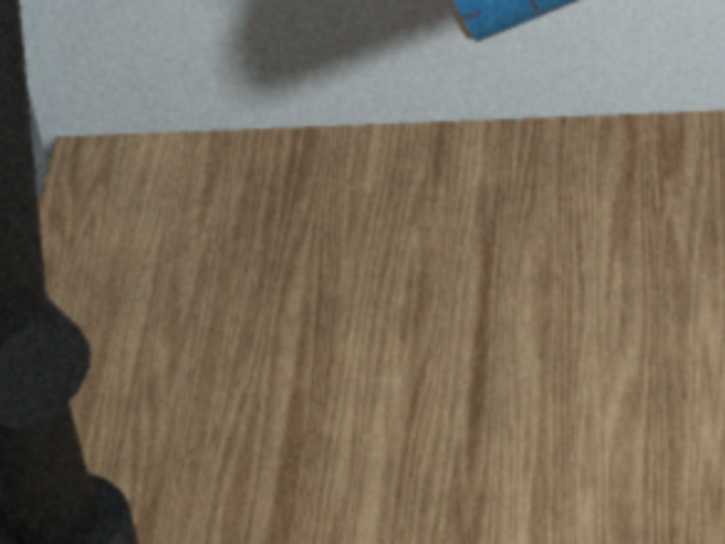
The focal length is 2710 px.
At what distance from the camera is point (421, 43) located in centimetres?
182.8

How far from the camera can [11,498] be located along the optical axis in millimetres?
1534

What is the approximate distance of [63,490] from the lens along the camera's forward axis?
1531 mm

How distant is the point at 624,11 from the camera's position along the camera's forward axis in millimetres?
1795

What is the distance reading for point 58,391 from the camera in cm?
147.4

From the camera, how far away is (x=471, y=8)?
1.568m

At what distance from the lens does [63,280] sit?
5.880 feet

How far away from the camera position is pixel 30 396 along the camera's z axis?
1463 millimetres
